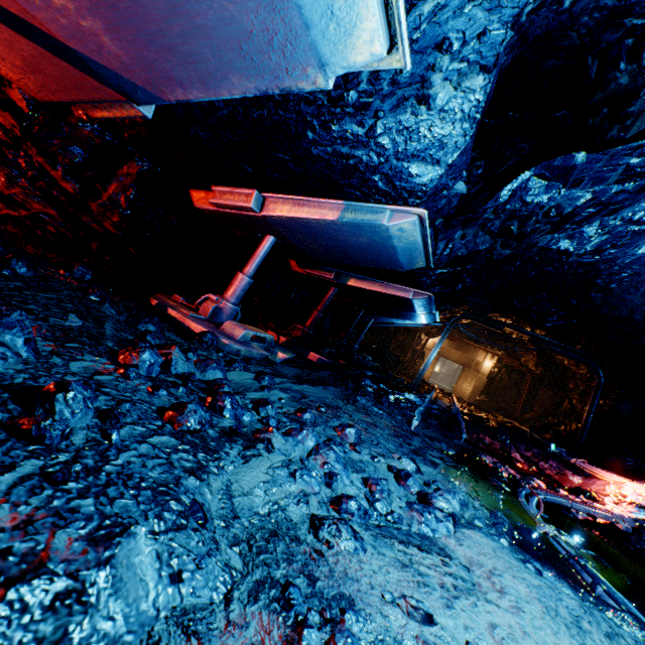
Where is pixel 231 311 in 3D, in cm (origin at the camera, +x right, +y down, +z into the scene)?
(-134, -16, 475)

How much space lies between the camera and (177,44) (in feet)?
5.58

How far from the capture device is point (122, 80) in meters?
2.08

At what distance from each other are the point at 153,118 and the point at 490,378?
78.0ft

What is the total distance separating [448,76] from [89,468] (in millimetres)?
2863

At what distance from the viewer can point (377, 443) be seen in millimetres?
3098

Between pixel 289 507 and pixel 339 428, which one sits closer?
pixel 289 507

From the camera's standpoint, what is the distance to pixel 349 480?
6.93 feet

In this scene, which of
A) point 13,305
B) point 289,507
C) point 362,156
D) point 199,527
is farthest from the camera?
point 362,156

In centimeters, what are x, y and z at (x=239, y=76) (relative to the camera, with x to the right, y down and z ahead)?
(-47, -139, 181)

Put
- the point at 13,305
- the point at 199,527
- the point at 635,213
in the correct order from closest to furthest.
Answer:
the point at 199,527, the point at 13,305, the point at 635,213

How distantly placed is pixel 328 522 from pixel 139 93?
2.85 metres

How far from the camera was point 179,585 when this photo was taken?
894 millimetres

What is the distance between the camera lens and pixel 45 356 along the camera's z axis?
157 centimetres

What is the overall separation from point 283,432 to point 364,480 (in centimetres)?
65

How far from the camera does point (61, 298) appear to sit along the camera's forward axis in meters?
2.44

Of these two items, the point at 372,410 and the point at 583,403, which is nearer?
the point at 372,410

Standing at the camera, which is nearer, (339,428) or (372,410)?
(339,428)

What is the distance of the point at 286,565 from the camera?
116 cm

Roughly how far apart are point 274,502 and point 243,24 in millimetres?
2239

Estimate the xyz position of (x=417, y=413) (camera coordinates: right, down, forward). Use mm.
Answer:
(1624, 1555, 5500)

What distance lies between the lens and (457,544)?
1947 millimetres

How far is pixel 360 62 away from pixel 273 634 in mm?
2303
